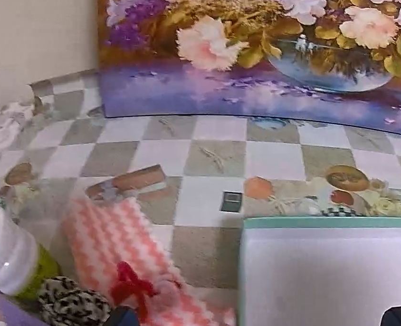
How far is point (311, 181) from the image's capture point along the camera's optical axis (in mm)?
299

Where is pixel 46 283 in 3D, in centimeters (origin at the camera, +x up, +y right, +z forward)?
(-8.4, -12.5, 19.1)

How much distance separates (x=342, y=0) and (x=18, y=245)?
0.417 metres

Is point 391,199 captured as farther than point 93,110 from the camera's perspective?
No

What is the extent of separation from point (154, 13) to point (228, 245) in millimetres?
300

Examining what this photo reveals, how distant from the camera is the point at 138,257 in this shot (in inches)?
9.70

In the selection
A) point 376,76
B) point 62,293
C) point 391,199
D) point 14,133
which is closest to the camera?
point 62,293

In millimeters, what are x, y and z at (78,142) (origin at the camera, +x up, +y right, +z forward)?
(35, -174, 391)

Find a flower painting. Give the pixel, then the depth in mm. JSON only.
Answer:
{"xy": [297, 9], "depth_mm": 313}

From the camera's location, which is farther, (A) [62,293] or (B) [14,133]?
(B) [14,133]

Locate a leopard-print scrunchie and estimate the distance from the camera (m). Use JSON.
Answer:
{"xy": [69, 307], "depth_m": 0.171}

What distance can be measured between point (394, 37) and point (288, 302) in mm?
351

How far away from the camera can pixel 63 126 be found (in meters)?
0.428

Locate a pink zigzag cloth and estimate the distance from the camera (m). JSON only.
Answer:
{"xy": [159, 307], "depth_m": 0.187}

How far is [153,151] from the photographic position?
35.6 centimetres

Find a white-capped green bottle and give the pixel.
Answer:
(2, 256)

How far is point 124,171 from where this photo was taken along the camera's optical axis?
33.6 cm

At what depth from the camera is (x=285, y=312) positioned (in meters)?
0.200

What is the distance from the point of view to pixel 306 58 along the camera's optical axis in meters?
0.339

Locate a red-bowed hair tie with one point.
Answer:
(137, 284)

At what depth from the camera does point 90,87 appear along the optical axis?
45.4cm

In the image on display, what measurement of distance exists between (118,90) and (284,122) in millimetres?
234
